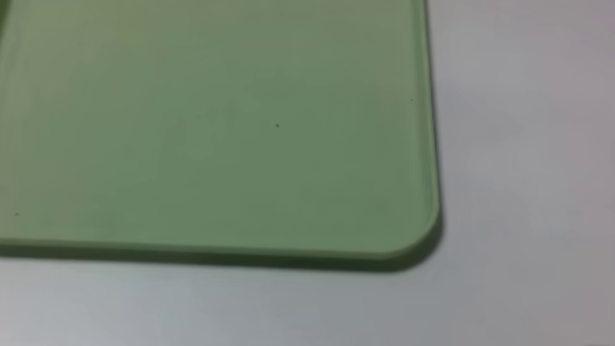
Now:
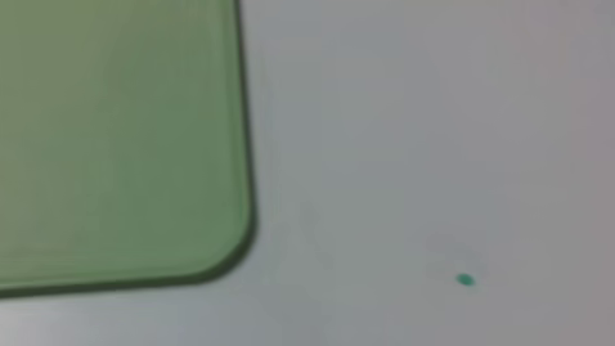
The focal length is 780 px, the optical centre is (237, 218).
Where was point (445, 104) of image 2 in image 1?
out of view
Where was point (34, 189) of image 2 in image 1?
[255, 185]
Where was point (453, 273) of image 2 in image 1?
out of view
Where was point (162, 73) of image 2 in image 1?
[374, 108]
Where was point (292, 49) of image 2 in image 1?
[492, 99]
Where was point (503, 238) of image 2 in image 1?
out of view
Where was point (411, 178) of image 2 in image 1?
[611, 210]
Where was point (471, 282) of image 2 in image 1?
out of view
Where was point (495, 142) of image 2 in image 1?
out of view
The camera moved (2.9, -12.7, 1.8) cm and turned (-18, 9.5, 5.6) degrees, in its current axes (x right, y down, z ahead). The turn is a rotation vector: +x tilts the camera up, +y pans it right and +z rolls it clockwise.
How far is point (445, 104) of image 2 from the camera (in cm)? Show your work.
In image 1: out of view, so can't triangulate
Depth ≈ 39.9 cm
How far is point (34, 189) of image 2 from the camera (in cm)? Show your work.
In image 1: (255, 185)
Lens distortion: small
With the camera's turn undone = (255, 185) rotated by (18, -9.5, -5.6) degrees = (105, -69)
Parallax in y = -69 - 189 = -258 px
Pixels from centre = -69 - 218 = -287 px
Depth = (focal length × move down - pixels from centre × move ahead) / parallax = (780 × (-12.7) - (-287) × 1.8) / (-258) = (-9906 - (-516.6)) / (-258) = -9389.4 / (-258) = 36.4 cm
